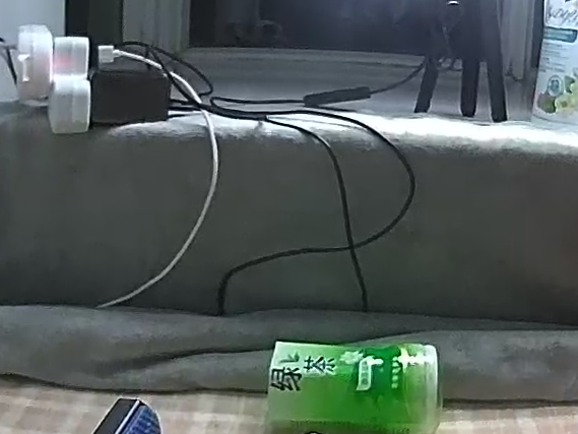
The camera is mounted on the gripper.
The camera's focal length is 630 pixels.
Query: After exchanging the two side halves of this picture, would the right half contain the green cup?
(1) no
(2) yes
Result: (1)
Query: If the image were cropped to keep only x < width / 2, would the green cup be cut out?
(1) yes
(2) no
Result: (1)
